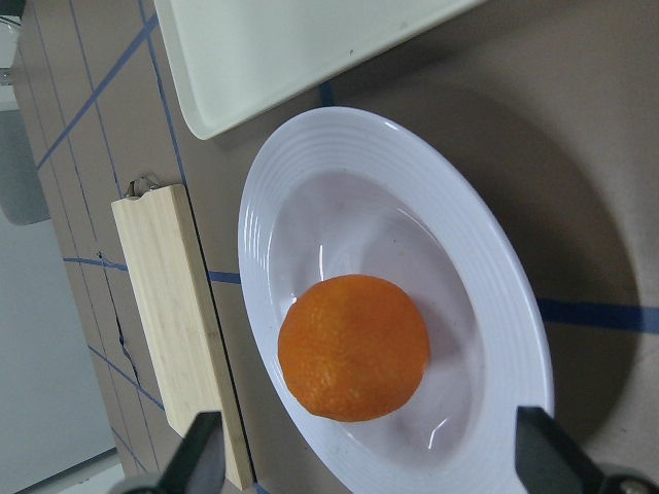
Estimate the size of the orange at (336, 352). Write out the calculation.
Physical span ≈ 7.1 cm
Edges: (281, 366), (425, 330)
Span in the image = √((425 − 281)² + (366 − 330)²) = 148 px
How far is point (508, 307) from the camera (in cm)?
17.0
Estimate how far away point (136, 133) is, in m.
0.541
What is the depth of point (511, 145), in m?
0.189
